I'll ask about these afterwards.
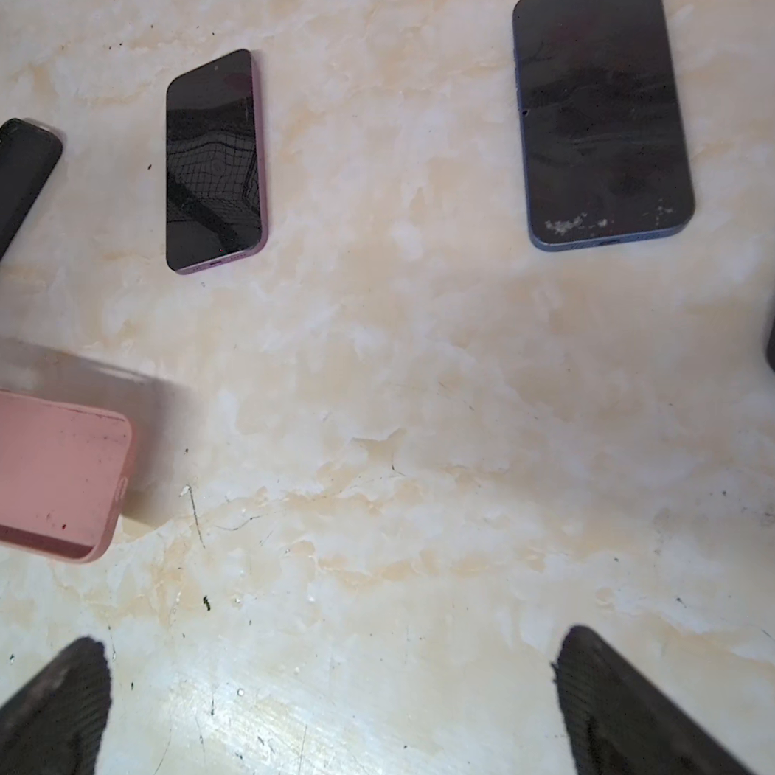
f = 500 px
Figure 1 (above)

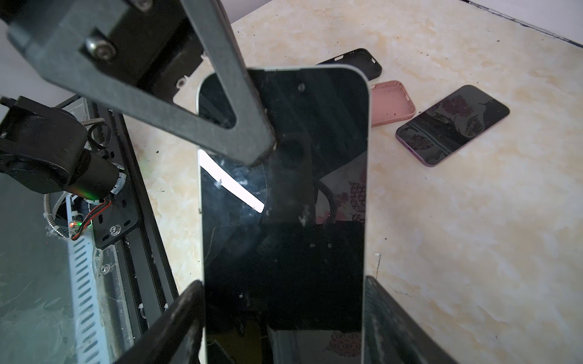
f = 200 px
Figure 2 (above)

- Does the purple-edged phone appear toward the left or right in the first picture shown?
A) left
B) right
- A
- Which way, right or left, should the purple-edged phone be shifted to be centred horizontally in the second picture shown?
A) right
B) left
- B
